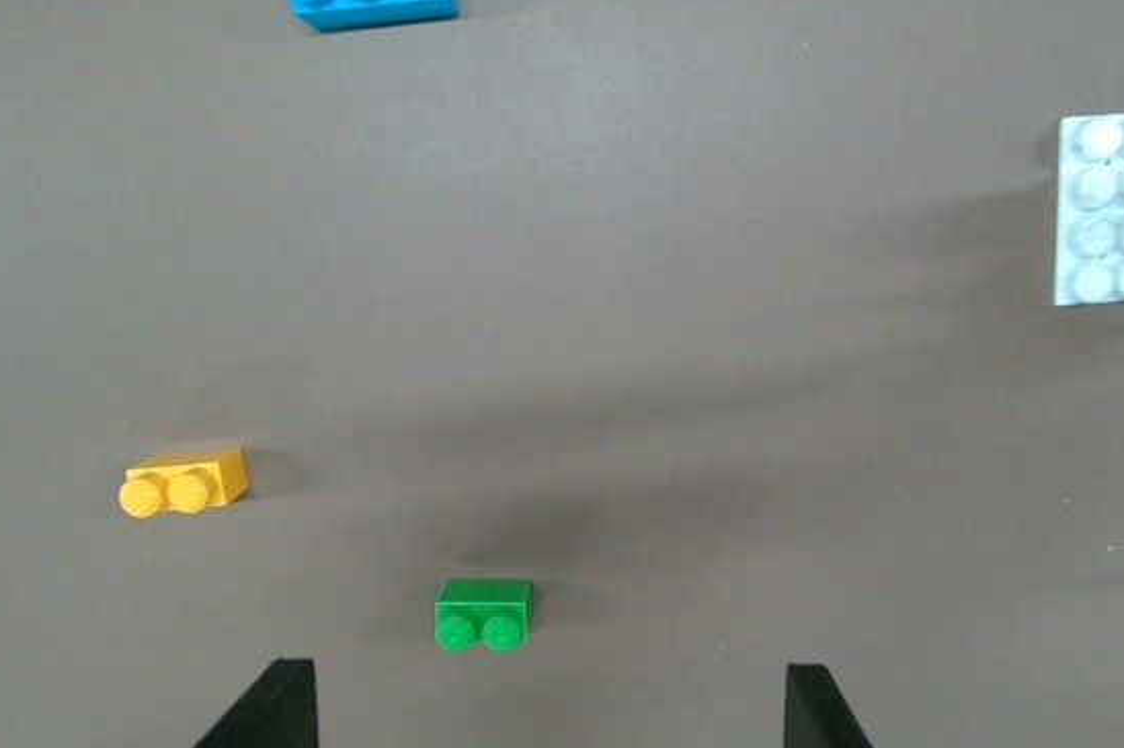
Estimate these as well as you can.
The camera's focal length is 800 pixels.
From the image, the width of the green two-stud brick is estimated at 0.063 metres.
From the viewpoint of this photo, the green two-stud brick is 0.546 metres away.
